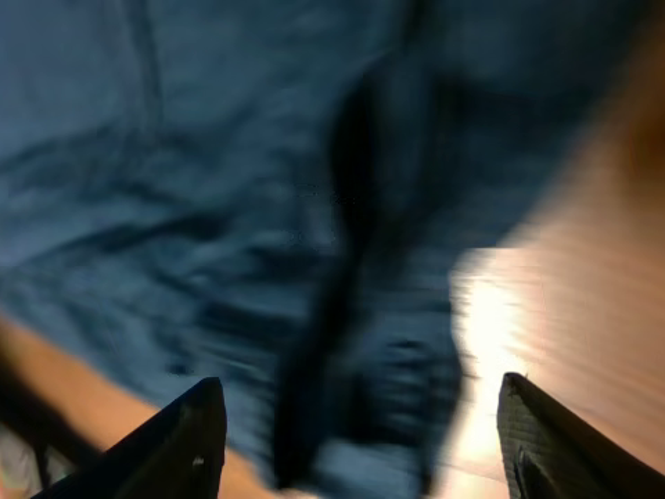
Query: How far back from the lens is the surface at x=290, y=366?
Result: The surface at x=290, y=366 sits about 20.2 cm away.
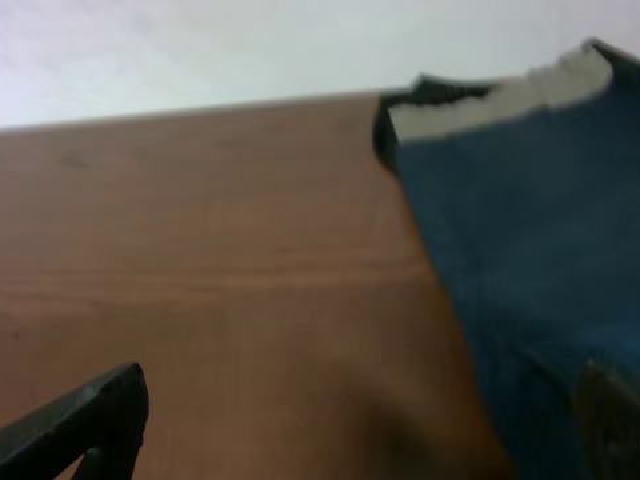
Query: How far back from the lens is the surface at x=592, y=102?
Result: The surface at x=592, y=102 sits about 40.5 cm away.
